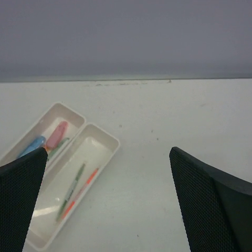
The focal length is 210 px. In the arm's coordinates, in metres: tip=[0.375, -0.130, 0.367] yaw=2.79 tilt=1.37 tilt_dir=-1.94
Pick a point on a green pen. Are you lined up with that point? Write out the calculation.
Green pen: at (73, 186)
Spot straight below the gripper: (94, 219)
Error right in the picture ≈ -0.053 m
Error up in the picture ≈ 0.068 m
Picture right, in the arm's axes = (cos(yaw), sin(yaw)) = (cos(2.79), sin(2.79)) = (-0.939, 0.344)
Picture up, in the arm's axes = (-sin(yaw), cos(yaw)) = (-0.344, -0.939)
Move = error right × picture right + error up × picture up = -0.053 × (-0.939, 0.344) + 0.068 × (-0.344, -0.939) = (0.026, -0.082) m
New position = tip + move = (0.375, -0.130) + (0.026, -0.082) = (0.401, -0.212) m
Length of the move = √(0.026² + (-0.082)²) = 0.086 m
Lined up (within 0.02 m)? 0.086 ≥ 0.02, so no
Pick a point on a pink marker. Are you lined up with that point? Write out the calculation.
Pink marker: at (56, 133)
Spot straight below the gripper: (94, 219)
Error right in the picture ≈ -0.106 m
Error up in the picture ≈ 0.193 m
Picture right, in the arm's axes = (cos(yaw), sin(yaw)) = (cos(2.79), sin(2.79)) = (-0.939, 0.344)
Picture up, in the arm's axes = (-sin(yaw), cos(yaw)) = (-0.344, -0.939)
Move = error right × picture right + error up × picture up = -0.106 × (-0.939, 0.344) + 0.193 × (-0.344, -0.939) = (0.033, -0.218) m
New position = tip + move = (0.375, -0.130) + (0.033, -0.218) = (0.408, -0.348) m
Length of the move = √(0.033² + (-0.218)²) = 0.220 m
Lined up (within 0.02 m)? 0.220 ≥ 0.02, so no
